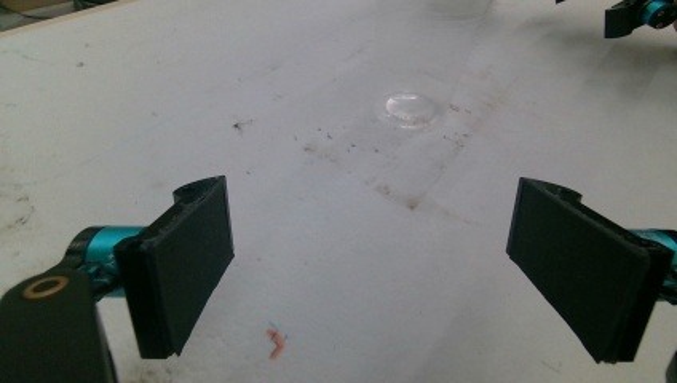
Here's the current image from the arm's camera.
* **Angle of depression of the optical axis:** 47°
